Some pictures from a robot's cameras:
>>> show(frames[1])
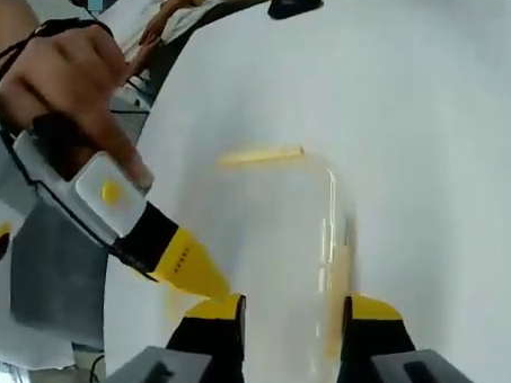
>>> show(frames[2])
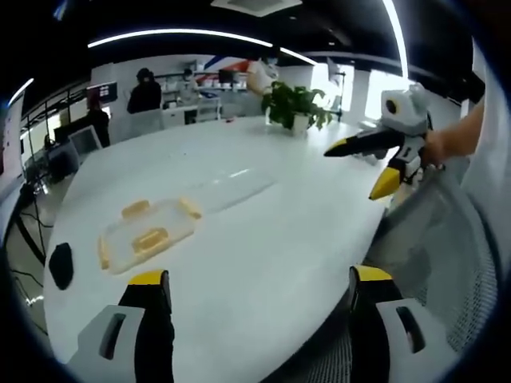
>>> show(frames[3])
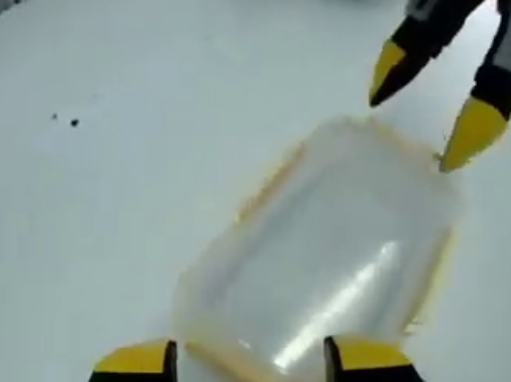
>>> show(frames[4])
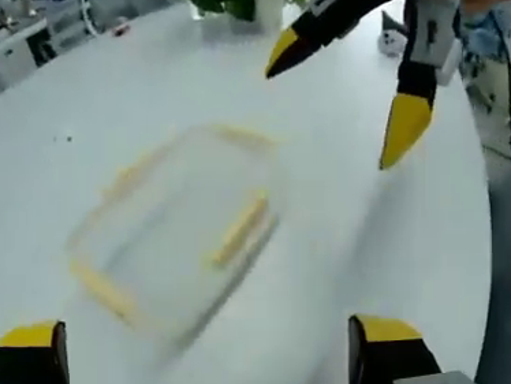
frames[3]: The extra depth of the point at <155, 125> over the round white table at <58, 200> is five centimetres.
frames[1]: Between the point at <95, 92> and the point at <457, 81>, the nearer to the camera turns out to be the point at <95, 92>.
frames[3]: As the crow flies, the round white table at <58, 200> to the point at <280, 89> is twenty-five centimetres.
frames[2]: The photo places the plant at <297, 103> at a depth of seventy-two centimetres.
